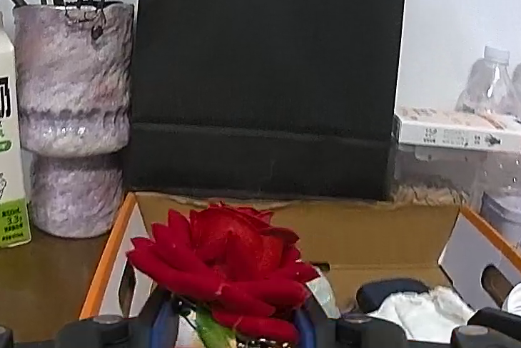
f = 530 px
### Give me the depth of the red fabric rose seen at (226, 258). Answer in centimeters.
The red fabric rose seen at (226, 258) sits about 13 centimeters away.

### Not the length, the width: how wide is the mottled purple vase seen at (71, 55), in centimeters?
Looks like 11 centimeters.

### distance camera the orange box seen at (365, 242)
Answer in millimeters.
509 millimeters.

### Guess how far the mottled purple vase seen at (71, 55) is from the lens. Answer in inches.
Its depth is about 19 inches.

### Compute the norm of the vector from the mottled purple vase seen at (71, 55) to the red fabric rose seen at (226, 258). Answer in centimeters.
They're about 39 centimeters apart.

